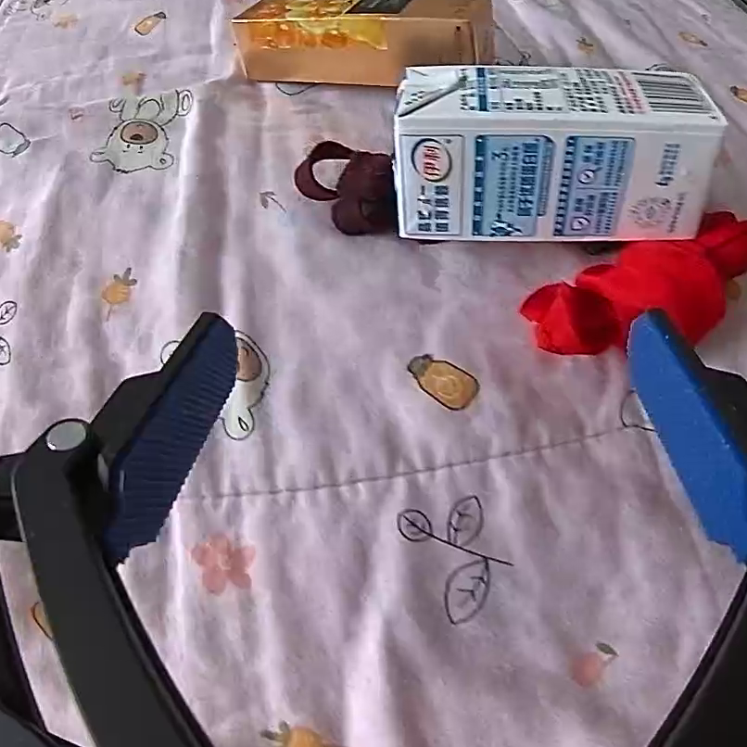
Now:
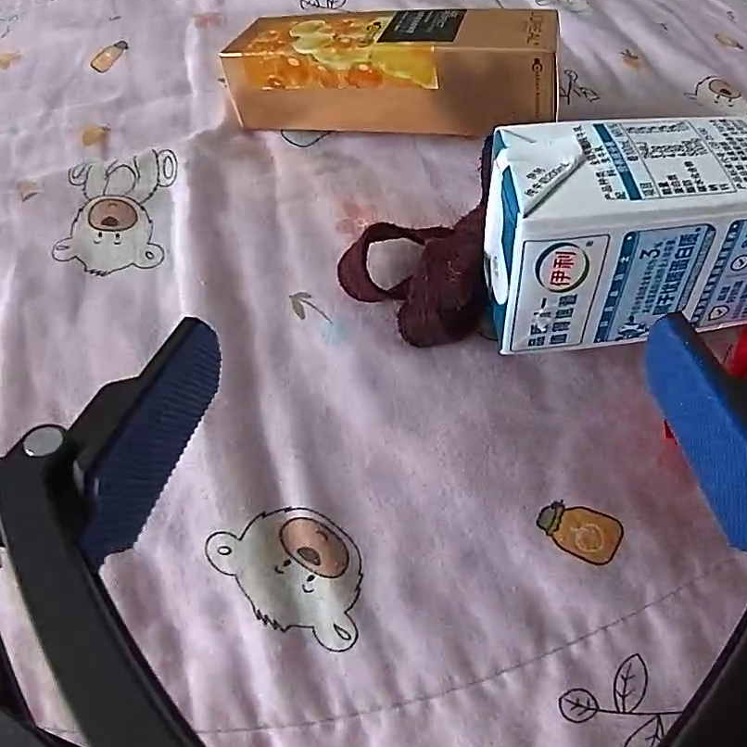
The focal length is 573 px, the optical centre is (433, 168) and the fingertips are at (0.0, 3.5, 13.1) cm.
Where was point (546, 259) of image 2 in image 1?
[417, 151]
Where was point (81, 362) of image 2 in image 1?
[99, 228]
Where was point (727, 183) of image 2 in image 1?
[563, 106]
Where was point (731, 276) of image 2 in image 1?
[582, 189]
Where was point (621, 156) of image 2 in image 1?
[485, 85]
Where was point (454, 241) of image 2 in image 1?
[383, 159]
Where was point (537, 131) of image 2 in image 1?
[433, 70]
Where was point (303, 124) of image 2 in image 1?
[293, 78]
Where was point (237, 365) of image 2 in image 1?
[210, 235]
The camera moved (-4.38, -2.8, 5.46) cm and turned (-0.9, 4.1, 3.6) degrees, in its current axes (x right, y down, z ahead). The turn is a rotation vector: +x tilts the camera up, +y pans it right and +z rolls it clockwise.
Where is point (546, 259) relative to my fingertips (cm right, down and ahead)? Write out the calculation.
Match in image 1: (417, 151)
Lens distortion: small
Without the rotation = (417, 151) rotated by (0.9, -4.1, -3.6) degrees = (374, 144)
Disparity in x = 374 - 546 = -172 px
Pixels from centre = 374 - 433 = -59 px
Depth = (focal length * move right - pixels from centre * move ahead) / disparity = (573 * (-4.38) - (-59) * 5.46) / (-172) = (-2509.74 - (-322.14)) / (-172) = -2187.6 / (-172) = 12.7 cm
Right of the camera = (x - centre x) * depth / focal length = (546 - 433) * 12.7 / 573 = 2.5 cm
Down from the camera = (y - centre y) * depth / focal length = (259 - 168) * 12.7 / 573 = 2.0 cm
From the fingertips = (right, down, depth) - fingertips = (2.5, 2.0, 12.7) - (0.0, 3.5, 13.1) = (2.5, -1.5, -0.4) cm
If I closed now, would that point be between the fingertips? maybe
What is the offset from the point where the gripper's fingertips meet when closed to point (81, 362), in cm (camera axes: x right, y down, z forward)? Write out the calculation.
Match in image 1: (99, 228)
Lens distortion: too large to triangulate
Depth ~ 13.9 cm
Right of the camera ~ -10.4 cm
Down from the camera ~ 5.8 cm
From the fingertips = (right, down, depth) - fingertips = (-10.4, 5.8, 13.9) - (0.0, 3.5, 13.1) = (-10.4, 2.3, 0.8) cm
If I closed now, would that point be between the fingertips? no
